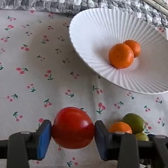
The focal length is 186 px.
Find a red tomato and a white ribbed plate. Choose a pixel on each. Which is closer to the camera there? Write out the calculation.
Red tomato: at (72, 128), depth ~ 13.5 cm
White ribbed plate: at (95, 30), depth ~ 33.5 cm
Compare the depths: 13.5 < 33.5
Answer: red tomato
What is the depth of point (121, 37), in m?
0.354
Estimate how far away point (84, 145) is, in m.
0.140
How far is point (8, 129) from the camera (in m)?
0.211
